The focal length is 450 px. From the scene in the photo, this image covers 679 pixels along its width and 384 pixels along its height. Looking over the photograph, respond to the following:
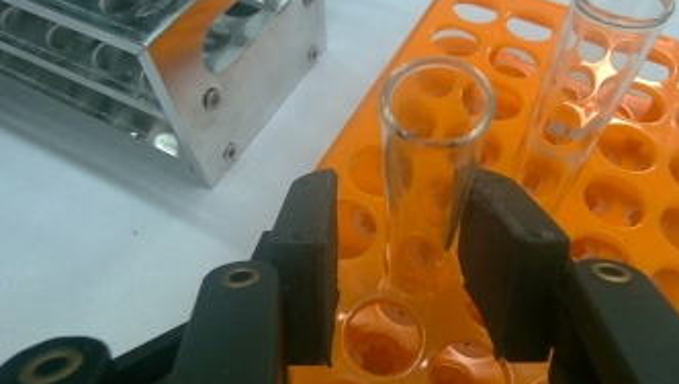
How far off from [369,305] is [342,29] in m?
0.180

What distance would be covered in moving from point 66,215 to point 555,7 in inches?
8.50

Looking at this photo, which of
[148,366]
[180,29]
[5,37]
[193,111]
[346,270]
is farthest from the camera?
[5,37]

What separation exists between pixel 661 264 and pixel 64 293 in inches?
7.81

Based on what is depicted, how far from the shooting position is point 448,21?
17.3 centimetres

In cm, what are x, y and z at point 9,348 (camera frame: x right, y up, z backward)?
(-11.4, -5.4, -15.8)

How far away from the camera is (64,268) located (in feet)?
0.571

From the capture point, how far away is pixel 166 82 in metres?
0.145

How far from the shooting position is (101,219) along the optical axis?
0.185 meters

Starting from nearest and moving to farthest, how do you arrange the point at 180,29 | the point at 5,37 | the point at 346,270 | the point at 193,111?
the point at 346,270
the point at 180,29
the point at 193,111
the point at 5,37

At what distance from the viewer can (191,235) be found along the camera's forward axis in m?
0.181

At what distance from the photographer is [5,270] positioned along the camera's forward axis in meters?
0.174

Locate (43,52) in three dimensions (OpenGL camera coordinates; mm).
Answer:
(-113, 54, -180)

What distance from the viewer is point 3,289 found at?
17.0 cm

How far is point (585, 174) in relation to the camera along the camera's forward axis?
13.2 cm

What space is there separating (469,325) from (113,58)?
0.512ft

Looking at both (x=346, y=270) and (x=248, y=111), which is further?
(x=248, y=111)

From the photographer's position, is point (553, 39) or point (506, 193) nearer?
point (506, 193)

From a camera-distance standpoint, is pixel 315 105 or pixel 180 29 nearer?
pixel 180 29

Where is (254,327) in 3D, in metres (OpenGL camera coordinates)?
(-0.011, -0.019, -0.060)

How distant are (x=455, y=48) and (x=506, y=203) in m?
0.105

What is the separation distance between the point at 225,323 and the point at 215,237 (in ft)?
0.403

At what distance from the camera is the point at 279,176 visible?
0.640 ft
